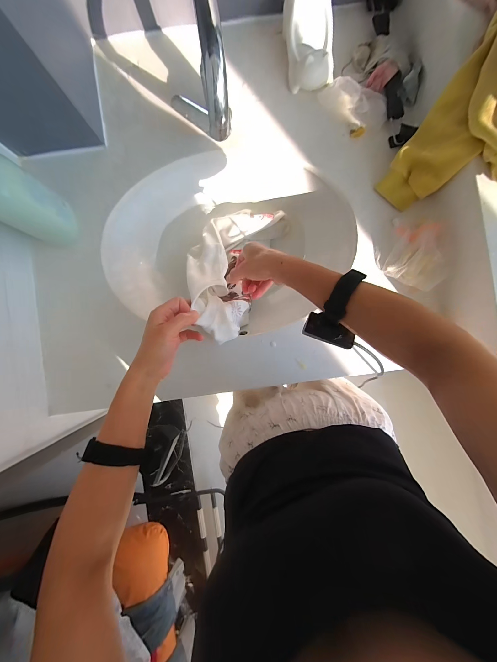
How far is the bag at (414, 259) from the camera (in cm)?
45.1
